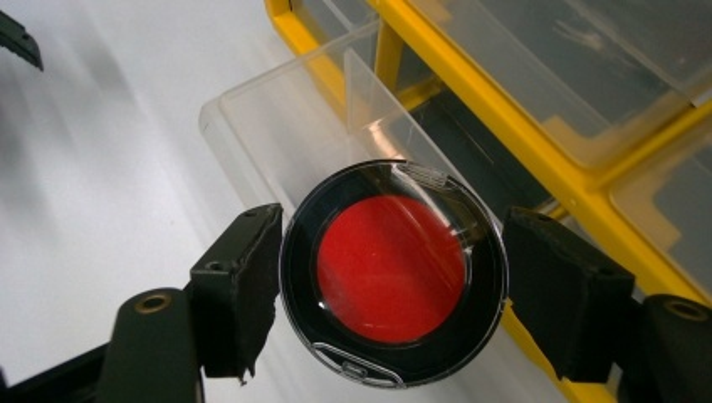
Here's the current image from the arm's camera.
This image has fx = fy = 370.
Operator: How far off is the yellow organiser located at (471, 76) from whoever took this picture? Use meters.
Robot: In camera coordinates, the yellow organiser located at (471, 76) has a depth of 0.155 m.
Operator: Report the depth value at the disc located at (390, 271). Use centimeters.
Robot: The range from the camera to the disc located at (390, 271) is 8.4 cm.
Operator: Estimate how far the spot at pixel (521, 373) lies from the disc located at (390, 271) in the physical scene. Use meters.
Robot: The segment joining the disc located at (390, 271) and the spot at pixel (521, 373) has a length of 0.181 m.
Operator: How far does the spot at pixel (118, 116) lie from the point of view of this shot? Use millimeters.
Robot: The distance between the lens and the spot at pixel (118, 116) is 279 mm.
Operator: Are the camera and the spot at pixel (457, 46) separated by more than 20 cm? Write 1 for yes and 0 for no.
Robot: 0
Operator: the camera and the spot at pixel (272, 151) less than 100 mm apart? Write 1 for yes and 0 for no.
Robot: 0
